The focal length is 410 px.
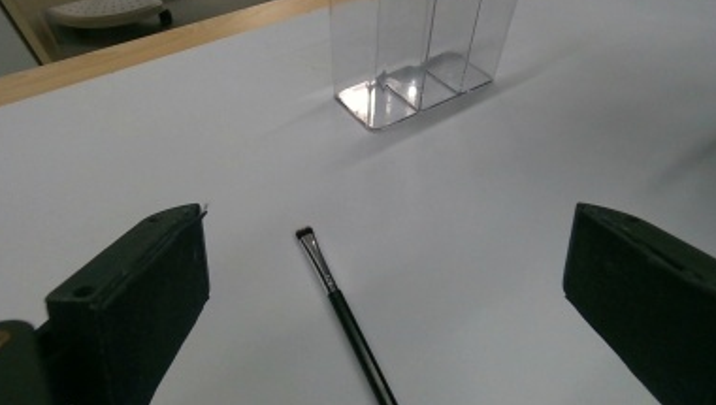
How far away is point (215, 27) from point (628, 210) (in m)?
0.429

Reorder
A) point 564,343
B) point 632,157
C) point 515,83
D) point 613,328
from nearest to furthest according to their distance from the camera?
point 613,328 < point 564,343 < point 632,157 < point 515,83

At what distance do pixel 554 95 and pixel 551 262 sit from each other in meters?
0.165

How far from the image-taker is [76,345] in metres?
0.060

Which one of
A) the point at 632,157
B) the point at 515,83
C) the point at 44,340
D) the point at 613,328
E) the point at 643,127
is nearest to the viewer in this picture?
the point at 44,340

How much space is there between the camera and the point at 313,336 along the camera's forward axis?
0.200 metres

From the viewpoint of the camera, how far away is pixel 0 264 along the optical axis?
22.3cm

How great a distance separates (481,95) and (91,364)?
0.323 m

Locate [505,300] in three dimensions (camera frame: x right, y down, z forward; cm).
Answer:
(7.6, 5.0, 21.3)

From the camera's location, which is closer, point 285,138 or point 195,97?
point 285,138

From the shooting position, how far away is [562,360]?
193 millimetres

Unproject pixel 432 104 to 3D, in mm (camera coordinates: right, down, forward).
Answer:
(57, -75, 315)

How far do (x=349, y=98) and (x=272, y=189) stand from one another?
9.4 centimetres

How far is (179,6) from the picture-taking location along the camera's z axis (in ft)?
5.886

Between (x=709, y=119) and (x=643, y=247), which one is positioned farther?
(x=709, y=119)

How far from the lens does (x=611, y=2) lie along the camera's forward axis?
1.442 ft

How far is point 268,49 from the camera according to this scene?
379 millimetres

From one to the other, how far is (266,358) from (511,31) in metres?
0.371

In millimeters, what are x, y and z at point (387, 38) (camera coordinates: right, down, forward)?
(17, -99, 247)

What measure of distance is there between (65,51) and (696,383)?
199.5cm

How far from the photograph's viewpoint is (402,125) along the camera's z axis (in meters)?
0.306

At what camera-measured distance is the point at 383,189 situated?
26.3 centimetres

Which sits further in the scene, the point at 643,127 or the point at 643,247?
the point at 643,127
